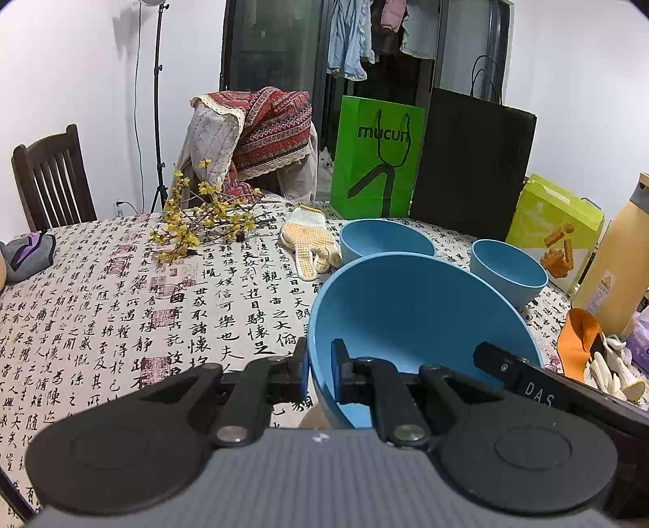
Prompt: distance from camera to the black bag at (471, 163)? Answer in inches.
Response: 24.1

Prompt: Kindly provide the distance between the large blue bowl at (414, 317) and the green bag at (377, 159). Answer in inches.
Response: 19.8

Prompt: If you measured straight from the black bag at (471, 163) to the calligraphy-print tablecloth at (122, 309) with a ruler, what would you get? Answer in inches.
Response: 29.4

